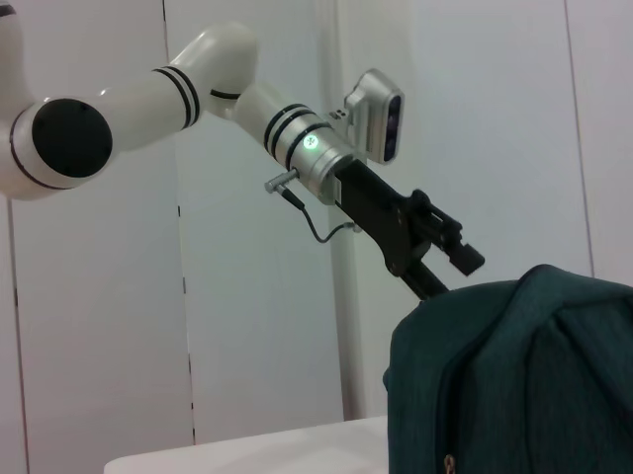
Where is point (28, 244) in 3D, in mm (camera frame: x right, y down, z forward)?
(-641, 13, 1315)

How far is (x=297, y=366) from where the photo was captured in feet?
4.445

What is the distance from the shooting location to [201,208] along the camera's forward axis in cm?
134.6

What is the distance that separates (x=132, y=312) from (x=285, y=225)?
0.397 m

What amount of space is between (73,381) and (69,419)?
8.0 cm

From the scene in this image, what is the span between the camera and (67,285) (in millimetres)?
1331

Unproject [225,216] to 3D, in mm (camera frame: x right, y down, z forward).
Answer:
(-222, -49, 1349)

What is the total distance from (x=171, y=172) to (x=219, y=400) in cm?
52.5

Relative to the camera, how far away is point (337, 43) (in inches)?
51.27

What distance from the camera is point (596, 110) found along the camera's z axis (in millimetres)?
655

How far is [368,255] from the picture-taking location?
1219 millimetres

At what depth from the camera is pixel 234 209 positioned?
134.9 cm

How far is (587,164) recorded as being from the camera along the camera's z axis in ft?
2.205

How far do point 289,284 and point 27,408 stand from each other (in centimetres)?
61.9

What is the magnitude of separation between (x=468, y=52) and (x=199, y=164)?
687mm

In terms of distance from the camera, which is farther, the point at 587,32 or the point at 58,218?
the point at 58,218

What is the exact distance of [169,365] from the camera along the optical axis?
136.2cm

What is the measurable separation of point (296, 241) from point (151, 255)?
0.327m

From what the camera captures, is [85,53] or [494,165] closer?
[494,165]

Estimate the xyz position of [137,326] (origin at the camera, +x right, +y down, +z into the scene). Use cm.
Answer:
(-41.8, 19.8, 135.7)

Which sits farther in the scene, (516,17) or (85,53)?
(85,53)
